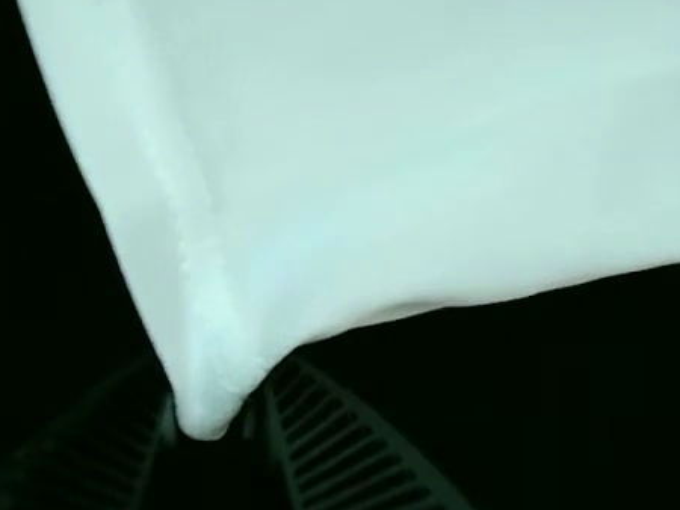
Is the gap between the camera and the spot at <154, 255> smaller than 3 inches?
no
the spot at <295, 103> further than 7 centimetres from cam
yes
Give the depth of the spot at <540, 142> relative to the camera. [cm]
approximately 14.8 centimetres
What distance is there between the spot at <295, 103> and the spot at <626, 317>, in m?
approximately 0.091 metres
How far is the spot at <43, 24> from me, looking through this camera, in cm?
approximately 12.1 centimetres
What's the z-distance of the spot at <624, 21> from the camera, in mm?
approximately 148 millimetres
